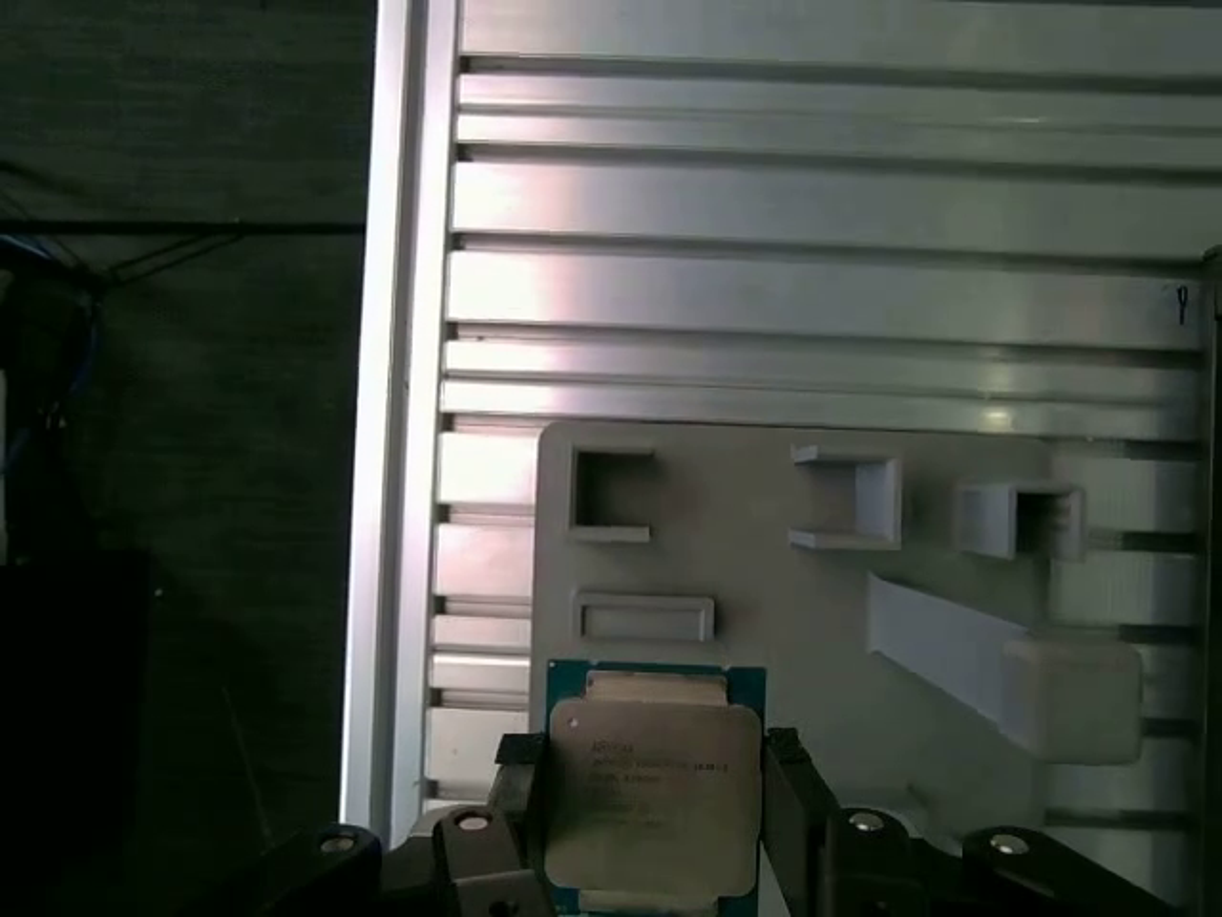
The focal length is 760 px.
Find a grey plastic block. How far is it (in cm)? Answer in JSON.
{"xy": [1007, 520], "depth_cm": 27.9}
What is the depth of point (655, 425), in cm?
32.4
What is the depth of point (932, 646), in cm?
25.7
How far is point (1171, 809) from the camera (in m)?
0.321
